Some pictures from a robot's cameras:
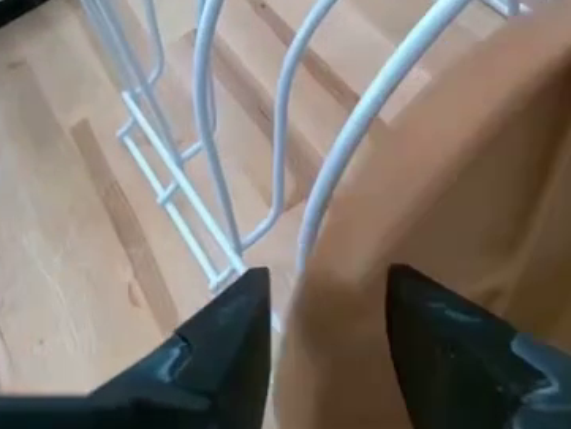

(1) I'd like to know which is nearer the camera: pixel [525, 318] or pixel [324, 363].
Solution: pixel [324, 363]
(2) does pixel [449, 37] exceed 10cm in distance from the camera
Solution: yep
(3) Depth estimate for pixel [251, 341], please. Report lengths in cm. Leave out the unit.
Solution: 7.6
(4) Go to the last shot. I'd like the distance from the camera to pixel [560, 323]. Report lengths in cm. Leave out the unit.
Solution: 18.5
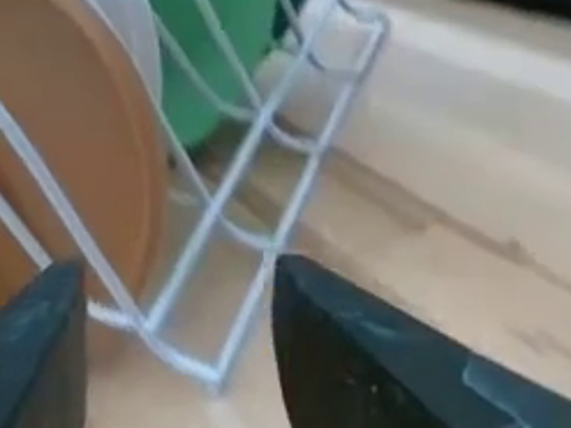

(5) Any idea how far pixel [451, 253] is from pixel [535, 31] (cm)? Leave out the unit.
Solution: 17.3
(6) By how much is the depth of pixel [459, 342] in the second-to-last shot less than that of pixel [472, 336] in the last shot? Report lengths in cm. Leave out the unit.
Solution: 21.1
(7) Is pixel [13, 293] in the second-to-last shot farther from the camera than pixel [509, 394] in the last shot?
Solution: yep
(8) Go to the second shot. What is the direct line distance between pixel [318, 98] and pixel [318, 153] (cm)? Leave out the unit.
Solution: 6.0
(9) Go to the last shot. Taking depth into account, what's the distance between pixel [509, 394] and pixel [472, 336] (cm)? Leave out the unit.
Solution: 21.9
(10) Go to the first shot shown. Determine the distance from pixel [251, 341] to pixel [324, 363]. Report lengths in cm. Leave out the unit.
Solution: 3.9
